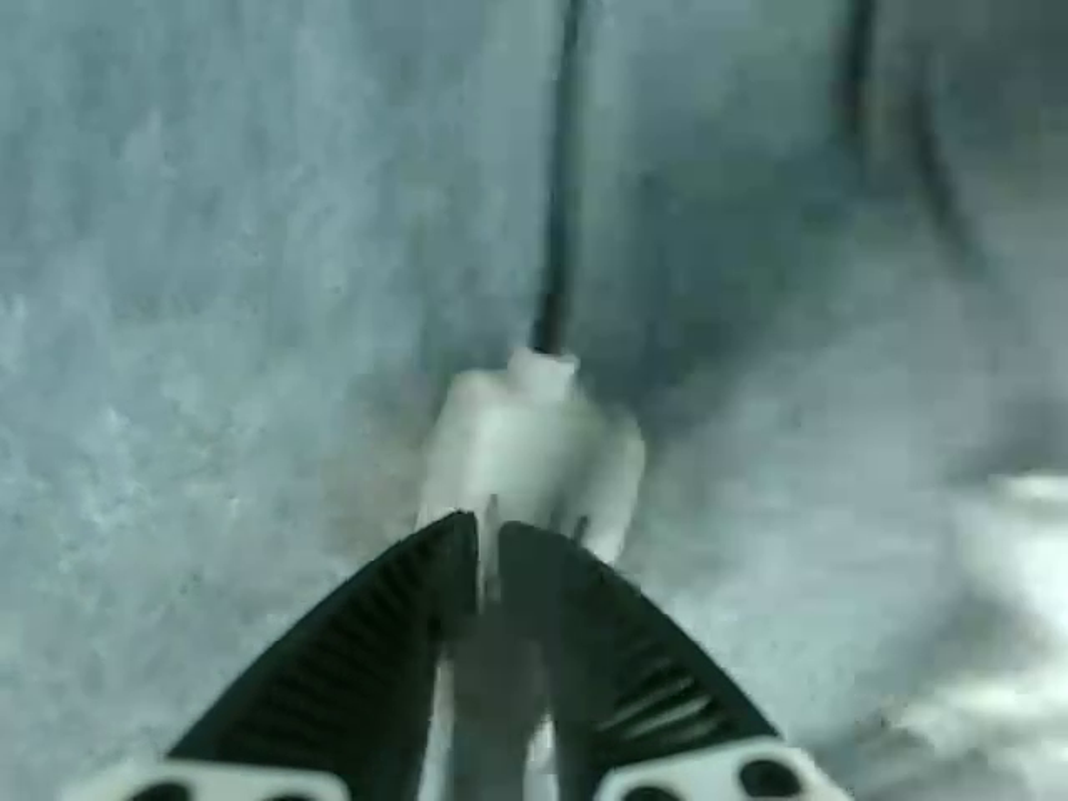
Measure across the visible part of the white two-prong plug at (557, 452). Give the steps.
True size ≈ 3.2 cm
Edges: (434, 428), (643, 469)
Apparent size = √((643 - 434)² + (469 - 428)²) = 213 px
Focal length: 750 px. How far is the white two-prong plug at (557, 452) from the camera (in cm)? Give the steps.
Distance from the camera = focal length × true size / apparent size = 750 × 3.2 / 213 = 11.3 cm
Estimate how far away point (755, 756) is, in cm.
7.9
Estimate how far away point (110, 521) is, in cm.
10.5
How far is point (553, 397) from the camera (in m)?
0.107
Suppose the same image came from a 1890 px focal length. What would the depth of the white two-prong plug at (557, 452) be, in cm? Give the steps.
Distance from the camera = focal length × true size / apparent size = 1890 × 3.2 / 213 = 28.4 cm
